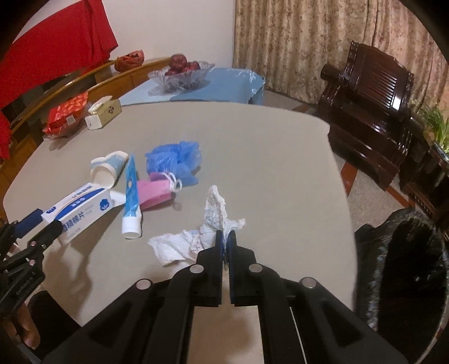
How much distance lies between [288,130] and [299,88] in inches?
74.17

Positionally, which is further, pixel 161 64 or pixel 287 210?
pixel 161 64

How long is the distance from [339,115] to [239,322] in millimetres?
1274

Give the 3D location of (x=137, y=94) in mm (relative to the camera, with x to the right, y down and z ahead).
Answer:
(-385, -425, 607)

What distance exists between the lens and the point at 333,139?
1.039 meters

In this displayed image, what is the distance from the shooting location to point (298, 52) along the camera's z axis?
1.366m

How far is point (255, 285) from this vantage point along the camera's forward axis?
0.071 m

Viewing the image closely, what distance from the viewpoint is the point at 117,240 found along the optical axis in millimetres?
205

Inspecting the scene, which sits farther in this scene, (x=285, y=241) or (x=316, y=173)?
(x=316, y=173)

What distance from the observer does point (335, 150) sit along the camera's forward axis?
1.119 m

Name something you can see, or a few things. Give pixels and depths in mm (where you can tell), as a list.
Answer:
- pink mask (156, 190): 216 mm
- tipped paper cup (108, 168): 248 mm
- soft blue tube (131, 196): 216 mm
- bunched blue plastic bag (176, 159): 247 mm
- crumpled white tissue (197, 238)

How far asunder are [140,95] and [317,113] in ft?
3.748

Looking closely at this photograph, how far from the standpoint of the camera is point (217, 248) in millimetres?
98

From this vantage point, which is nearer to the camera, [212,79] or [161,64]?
[212,79]

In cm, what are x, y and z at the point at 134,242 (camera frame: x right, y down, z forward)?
(-12.2, 7.1, 20.5)

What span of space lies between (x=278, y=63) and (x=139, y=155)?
2152 millimetres

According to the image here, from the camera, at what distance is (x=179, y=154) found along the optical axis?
0.834 ft

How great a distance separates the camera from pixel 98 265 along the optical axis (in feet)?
0.587
